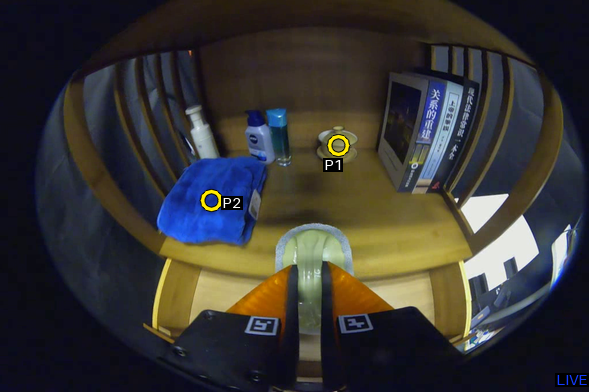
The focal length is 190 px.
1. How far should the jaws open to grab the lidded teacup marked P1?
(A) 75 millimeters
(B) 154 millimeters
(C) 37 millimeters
(A) 75 millimeters
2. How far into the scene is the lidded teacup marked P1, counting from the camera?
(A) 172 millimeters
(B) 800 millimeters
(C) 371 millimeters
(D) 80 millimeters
(C) 371 millimeters
